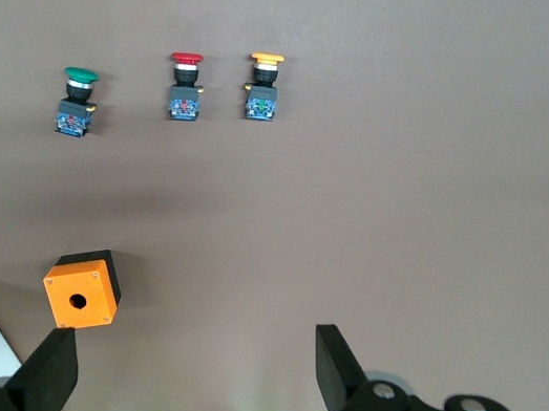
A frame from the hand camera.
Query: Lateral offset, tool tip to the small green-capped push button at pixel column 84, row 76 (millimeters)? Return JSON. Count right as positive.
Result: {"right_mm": -145}
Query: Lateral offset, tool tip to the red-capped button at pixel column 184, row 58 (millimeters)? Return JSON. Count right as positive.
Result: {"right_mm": -30}
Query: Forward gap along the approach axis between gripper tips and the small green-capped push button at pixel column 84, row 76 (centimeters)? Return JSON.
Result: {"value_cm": 32.1}
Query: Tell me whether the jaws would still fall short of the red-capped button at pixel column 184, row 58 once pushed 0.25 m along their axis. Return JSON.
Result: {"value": true}
